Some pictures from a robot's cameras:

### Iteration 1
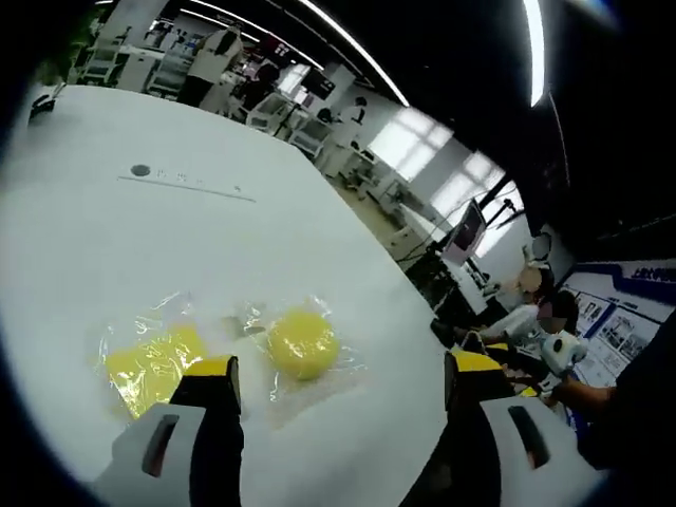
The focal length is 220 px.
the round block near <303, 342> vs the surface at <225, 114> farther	surface at <225, 114>

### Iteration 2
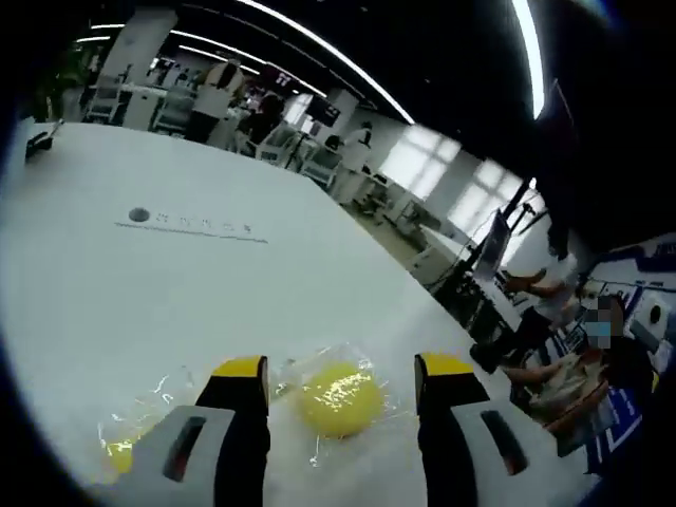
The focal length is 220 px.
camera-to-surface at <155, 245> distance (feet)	0.8
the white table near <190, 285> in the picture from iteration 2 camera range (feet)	0.7
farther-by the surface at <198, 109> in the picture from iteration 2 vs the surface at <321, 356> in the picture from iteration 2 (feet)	4.5
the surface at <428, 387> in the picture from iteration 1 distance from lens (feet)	1.1
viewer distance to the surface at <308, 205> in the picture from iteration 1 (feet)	1.9
